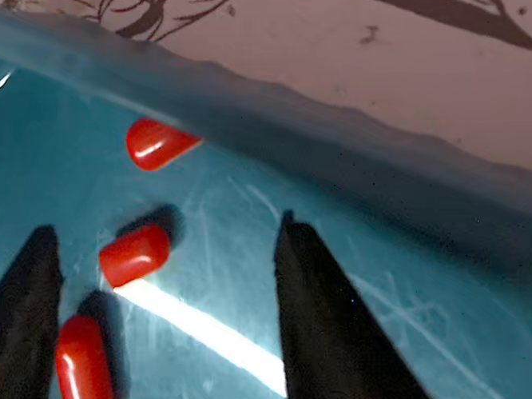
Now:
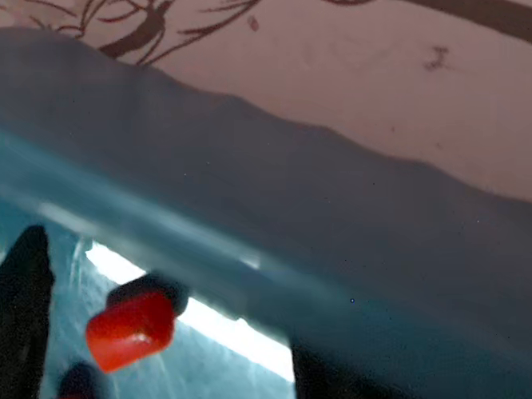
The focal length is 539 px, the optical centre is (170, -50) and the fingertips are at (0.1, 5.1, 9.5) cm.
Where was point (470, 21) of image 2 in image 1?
[393, 6]
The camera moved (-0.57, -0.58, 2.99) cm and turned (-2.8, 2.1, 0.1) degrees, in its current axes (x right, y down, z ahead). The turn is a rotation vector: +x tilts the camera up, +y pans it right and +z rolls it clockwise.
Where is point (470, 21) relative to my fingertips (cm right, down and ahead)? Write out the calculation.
In image 1: (393, 6)
Lens distortion: small
Corrected for the turn = (393, 6) rotated by (2.8, -2.1, -0.1) degrees = (369, -21)
Shift in x = 369 − 470 = -101 px
Pixels from centre = 369 − 170 = 199 px
Depth = (focal length × move right − pixels from centre × move ahead) ÷ shift = (539 × (-0.57) − 199 × 2.99) ÷ (-101) = (-307.23 − 595.01) ÷ (-101) = -902.24 ÷ (-101) = 8.9 cm
Right of the camera = (x − centre x) × depth ÷ focal length = (470 − 170) × 8.9 ÷ 539 = 5.0 cm
Down from the camera = (y − centre y) × depth ÷ focal length = (21 − (-50)) × 8.9 ÷ 539 = 1.2 cm
Offset = (right, down, depth) − fingertips = (5.0, 1.2, 8.9) − (0.1, 5.1, 9.5) = (4.9, -3.9, -0.6) cm
Is that point where the fingertips would close? no
